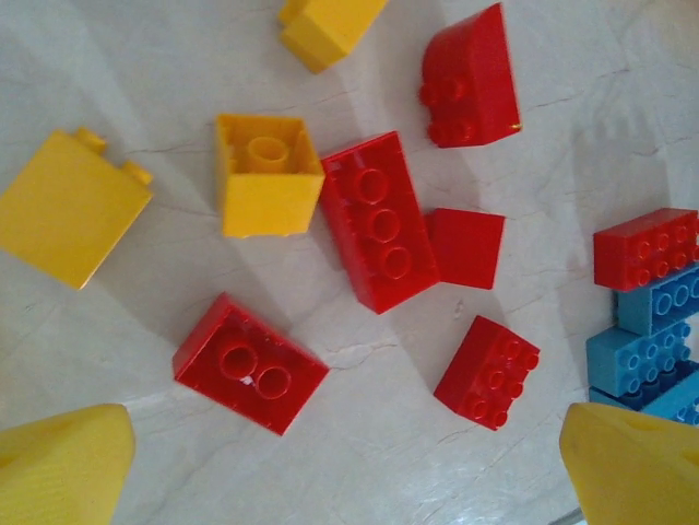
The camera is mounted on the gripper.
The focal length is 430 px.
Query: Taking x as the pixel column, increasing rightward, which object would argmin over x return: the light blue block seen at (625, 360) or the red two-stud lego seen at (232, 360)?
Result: the red two-stud lego
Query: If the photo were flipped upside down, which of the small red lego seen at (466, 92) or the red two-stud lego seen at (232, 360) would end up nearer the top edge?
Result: the red two-stud lego
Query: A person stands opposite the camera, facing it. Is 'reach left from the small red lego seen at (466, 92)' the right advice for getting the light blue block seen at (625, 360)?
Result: yes
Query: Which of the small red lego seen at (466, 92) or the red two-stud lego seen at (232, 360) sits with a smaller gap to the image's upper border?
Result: the small red lego
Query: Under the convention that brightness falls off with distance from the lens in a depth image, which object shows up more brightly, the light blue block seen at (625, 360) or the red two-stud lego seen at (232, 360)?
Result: the red two-stud lego
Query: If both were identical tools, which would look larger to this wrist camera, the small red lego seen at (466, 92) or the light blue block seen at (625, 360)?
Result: the small red lego
